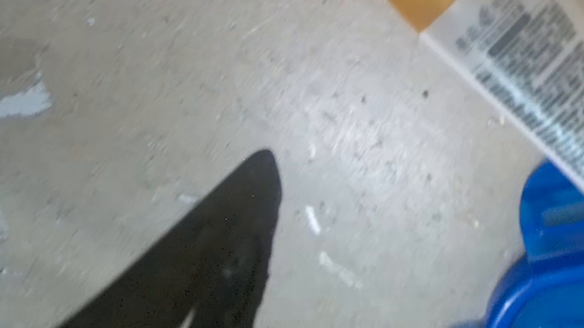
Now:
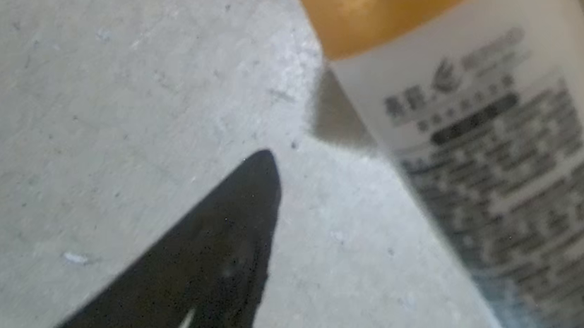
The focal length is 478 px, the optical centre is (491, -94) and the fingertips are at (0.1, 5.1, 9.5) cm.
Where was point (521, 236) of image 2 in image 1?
[555, 96]
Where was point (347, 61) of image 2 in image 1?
[427, 29]
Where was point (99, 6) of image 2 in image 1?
[230, 3]
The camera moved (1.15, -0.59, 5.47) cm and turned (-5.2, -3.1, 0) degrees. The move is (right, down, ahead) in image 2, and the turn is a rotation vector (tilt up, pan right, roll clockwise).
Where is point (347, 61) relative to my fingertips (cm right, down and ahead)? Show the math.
Match in image 1: (427, 29)
Lens distortion: small
With the camera's turn undone = (427, 29) rotated by (5.2, 3.1, 0) degrees = (454, -17)
Shift in x = 454 - 347 = 107 px
Pixels from centre = 454 - 491 = -37 px
Depth = (focal length * move right - pixels from centre * move ahead) / shift = (478 * 1.15 - (-37) * 5.47) / 107 = (549.7 - (-202.39)) / 107 = 752.09 / 107 = 7.0 cm
Right of the camera ~ -2.1 cm
Down from the camera ~ 2.1 cm
Offset = (right, down, depth) - fingertips = (-2.1, 2.1, 7.0) - (0.1, 5.1, 9.5) = (-2.2, -3.0, -2.5) cm
Between the fingers? no
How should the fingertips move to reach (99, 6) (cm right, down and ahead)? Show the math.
Match in image 1: (230, 3)
Lens distortion: small
With the camera's turn undone = (230, 3) rotated by (5.2, 3.1, 0) degrees = (266, -43)
Shift in x = 266 - 99 = 167 px
Pixels from centre = 266 - 491 = -225 px
Depth = (focal length * move right - pixels from centre * move ahead) / shift = (478 * 1.15 - (-225) * 5.47) / 167 = (549.7 - (-1230.75)) / 167 = 1780.45 / 167 = 10.7 cm
Right of the camera = (x - centre x) * depth / focal length = (99 - 491) * 10.7 / 478 = -8.8 cm
Down from the camera = (y - centre y) * depth / focal length = (6 - (-94)) * 10.7 / 478 = 2.2 cm
Offset = (right, down, depth) - fingertips = (-8.8, 2.2, 10.7) - (0.1, 5.1, 9.5) = (-8.9, -2.9, 1.2) cm
Between the fingers? no
